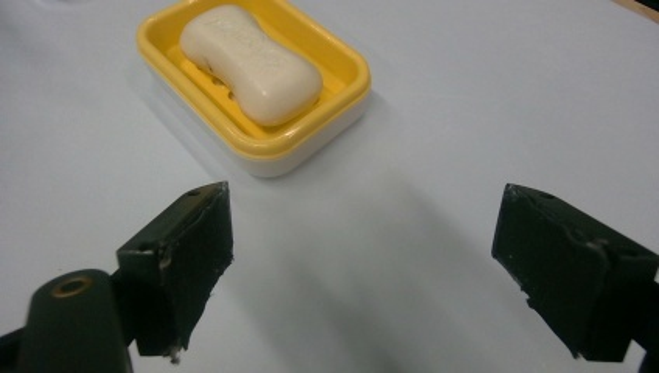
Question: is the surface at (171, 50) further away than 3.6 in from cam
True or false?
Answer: True.

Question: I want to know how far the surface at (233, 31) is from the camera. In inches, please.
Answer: 8

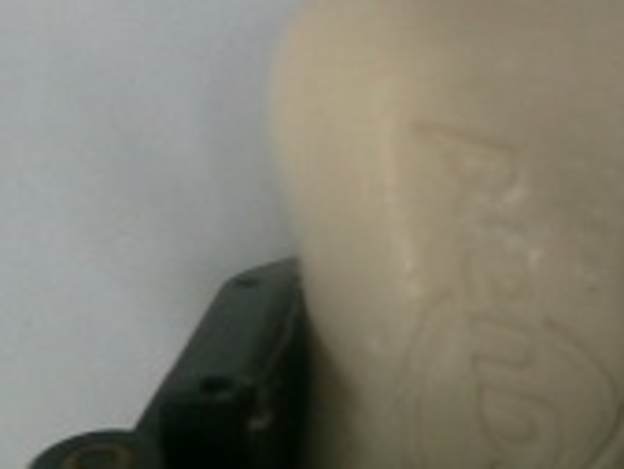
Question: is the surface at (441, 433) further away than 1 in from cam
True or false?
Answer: True.

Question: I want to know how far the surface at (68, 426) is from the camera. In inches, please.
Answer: 4

